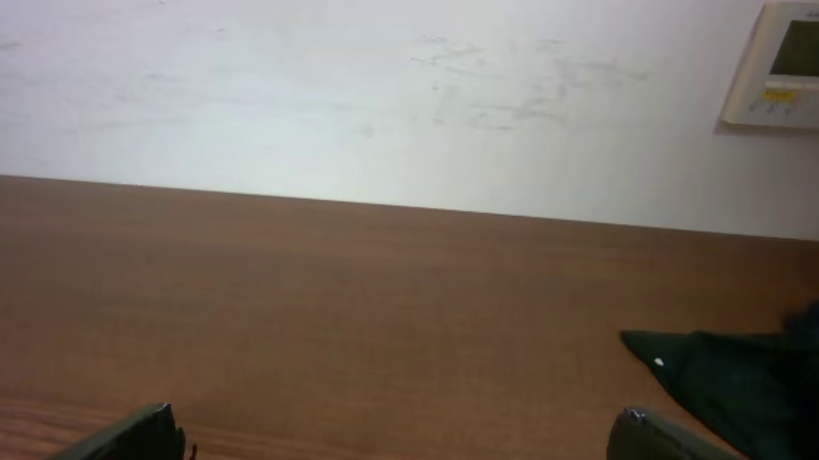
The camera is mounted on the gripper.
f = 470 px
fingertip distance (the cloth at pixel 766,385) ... 376 millimeters
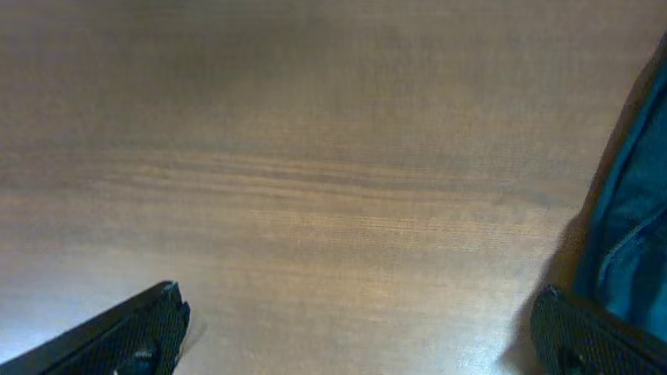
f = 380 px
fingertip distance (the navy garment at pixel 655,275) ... 286 millimeters
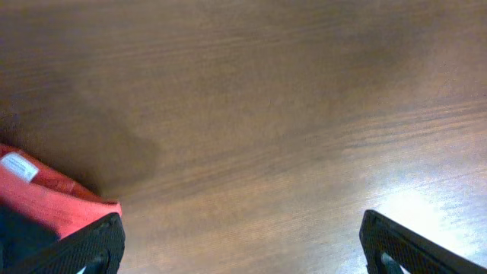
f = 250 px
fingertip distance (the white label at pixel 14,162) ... 250 millimeters
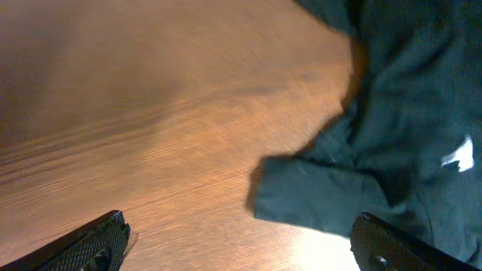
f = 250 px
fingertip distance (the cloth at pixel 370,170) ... 210 millimeters
